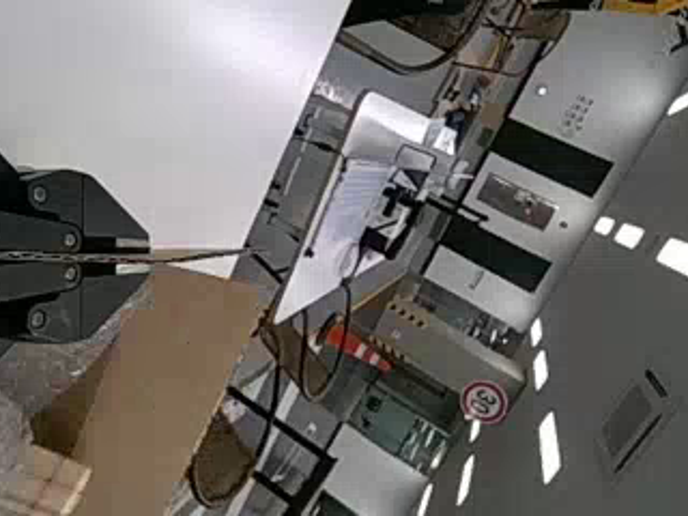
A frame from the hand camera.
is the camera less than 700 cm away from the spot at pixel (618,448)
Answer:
yes
